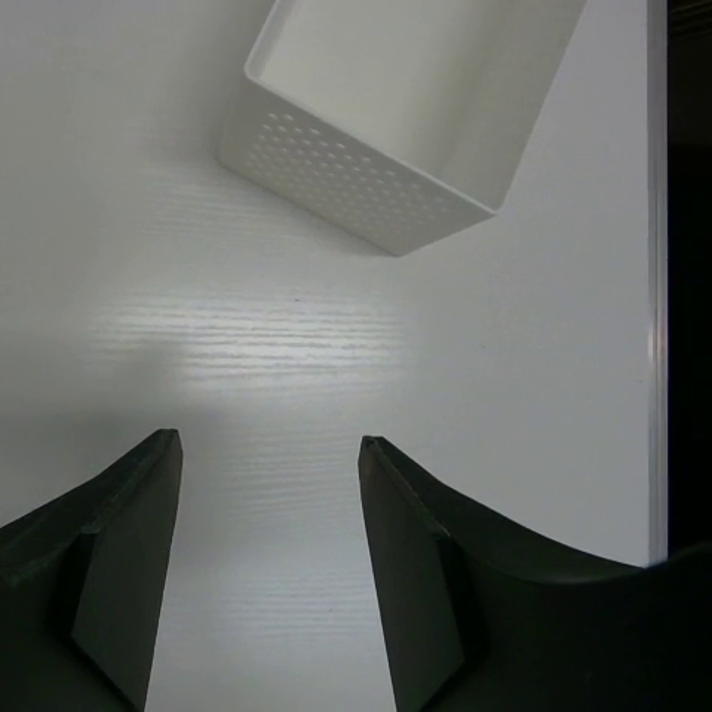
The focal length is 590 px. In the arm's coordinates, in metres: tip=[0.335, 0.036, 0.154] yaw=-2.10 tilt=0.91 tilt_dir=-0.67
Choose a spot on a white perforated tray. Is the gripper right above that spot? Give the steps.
White perforated tray: at (386, 114)
Where the gripper would land: (214, 416)
Offset right in the picture ≈ 0.098 m
Offset up in the picture ≈ 0.172 m
Picture right, in the arm's axes = (cos(yaw), sin(yaw)) = (cos(-2.10), sin(-2.10)) = (-0.505, -0.863)
Picture up, in the arm's axes = (-sin(yaw), cos(yaw)) = (0.863, -0.505)
Move = offset right · picture right + offset up · picture up = 0.098 · (-0.505, -0.863) + 0.172 · (0.863, -0.505) = (0.099, -0.171) m
New position = tip + move = (0.335, 0.036) + (0.099, -0.171) = (0.434, -0.135) m
Distance to move = √(0.099² + (-0.171)²) = 0.198 m
Lined up (within 0.02 m)? 0.198 ≥ 0.02, so no
